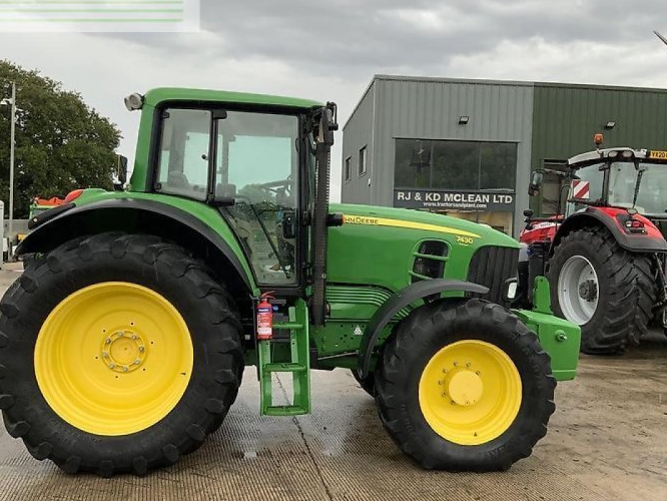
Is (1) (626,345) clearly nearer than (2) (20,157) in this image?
Yes

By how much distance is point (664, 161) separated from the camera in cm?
730

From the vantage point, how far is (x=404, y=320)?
359 cm

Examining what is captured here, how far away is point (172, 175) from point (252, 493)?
1.77 meters

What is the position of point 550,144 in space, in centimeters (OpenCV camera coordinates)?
(637, -311, 1835)

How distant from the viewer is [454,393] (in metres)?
3.51

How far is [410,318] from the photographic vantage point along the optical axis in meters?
3.54

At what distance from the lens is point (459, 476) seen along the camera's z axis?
340cm

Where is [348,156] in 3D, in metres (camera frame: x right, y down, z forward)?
(0.58, -3.75, 25.02)

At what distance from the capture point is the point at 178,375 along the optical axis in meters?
3.40

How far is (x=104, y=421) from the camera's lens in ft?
11.1

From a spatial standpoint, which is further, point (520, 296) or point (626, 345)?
point (626, 345)

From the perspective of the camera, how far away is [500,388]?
359cm

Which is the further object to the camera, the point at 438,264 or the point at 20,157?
the point at 20,157

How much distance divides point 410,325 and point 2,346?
2.14 metres

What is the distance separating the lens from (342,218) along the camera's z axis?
367cm

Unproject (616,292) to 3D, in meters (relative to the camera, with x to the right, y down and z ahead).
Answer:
(2.80, 0.41, 6.20)

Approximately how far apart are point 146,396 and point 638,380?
437 centimetres

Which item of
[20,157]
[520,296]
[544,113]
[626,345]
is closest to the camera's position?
[520,296]

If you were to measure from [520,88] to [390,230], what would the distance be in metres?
15.8

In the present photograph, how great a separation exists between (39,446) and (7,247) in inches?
723

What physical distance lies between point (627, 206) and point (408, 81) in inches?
454

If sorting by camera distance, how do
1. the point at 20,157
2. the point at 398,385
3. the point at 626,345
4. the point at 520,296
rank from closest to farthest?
the point at 398,385
the point at 520,296
the point at 626,345
the point at 20,157
